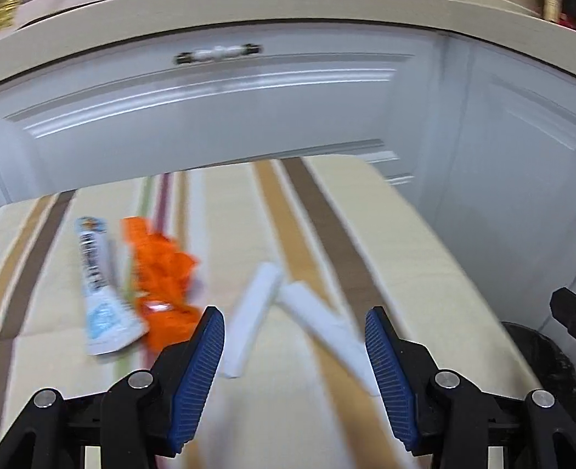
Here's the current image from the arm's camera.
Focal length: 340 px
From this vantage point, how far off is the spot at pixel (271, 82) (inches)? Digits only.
18.3

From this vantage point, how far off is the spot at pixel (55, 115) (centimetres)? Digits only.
37.8

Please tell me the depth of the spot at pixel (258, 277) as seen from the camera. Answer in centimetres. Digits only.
23.5

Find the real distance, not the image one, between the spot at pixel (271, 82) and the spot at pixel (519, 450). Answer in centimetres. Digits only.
50.3

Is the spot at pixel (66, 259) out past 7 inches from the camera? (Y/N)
Y

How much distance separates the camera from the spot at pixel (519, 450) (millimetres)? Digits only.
55

